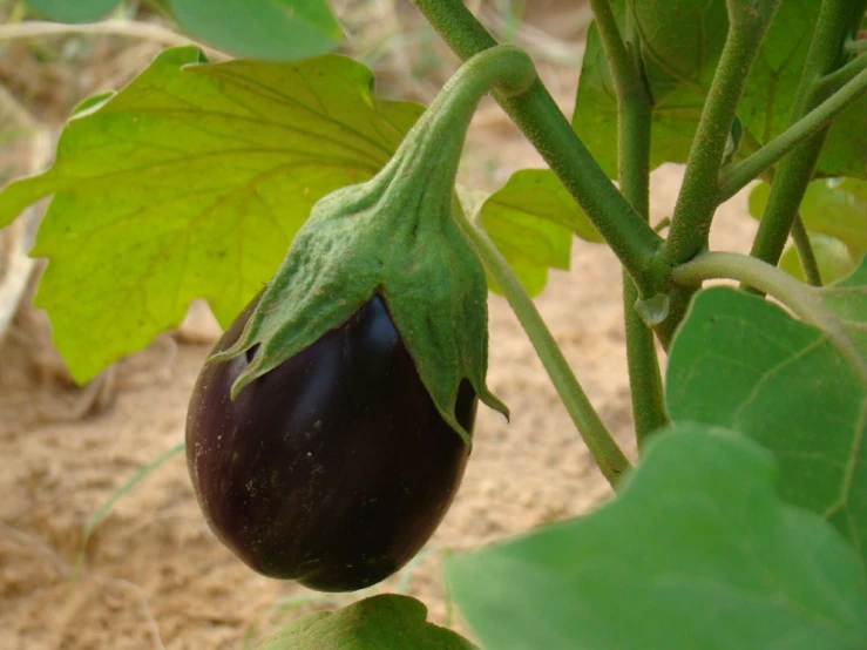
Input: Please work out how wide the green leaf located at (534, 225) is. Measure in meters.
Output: about 0.047 meters
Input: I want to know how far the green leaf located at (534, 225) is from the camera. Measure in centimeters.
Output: about 63.5 centimeters
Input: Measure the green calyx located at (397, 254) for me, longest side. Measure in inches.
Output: about 4.7 inches
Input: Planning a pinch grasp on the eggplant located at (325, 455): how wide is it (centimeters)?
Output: about 8.1 centimeters
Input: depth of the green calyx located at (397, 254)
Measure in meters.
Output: about 0.432 meters
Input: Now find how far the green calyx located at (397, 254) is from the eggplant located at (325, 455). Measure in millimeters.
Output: about 58 millimeters
